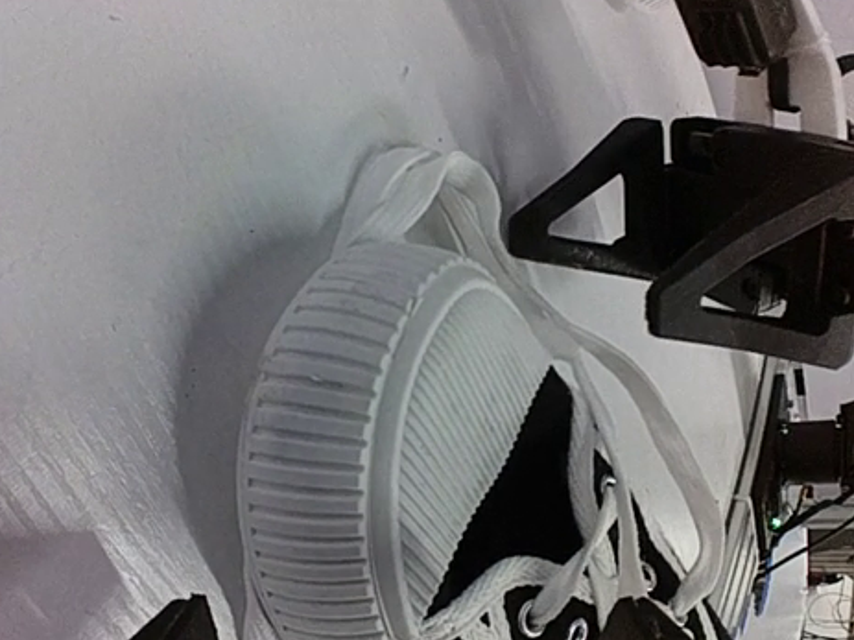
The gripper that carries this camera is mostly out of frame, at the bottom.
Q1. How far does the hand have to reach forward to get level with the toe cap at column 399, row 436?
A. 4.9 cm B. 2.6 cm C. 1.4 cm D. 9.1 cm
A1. B.

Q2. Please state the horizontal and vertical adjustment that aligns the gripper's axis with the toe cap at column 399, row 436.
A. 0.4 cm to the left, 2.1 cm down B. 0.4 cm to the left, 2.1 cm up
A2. B.

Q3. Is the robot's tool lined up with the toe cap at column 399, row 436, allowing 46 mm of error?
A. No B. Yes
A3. B.

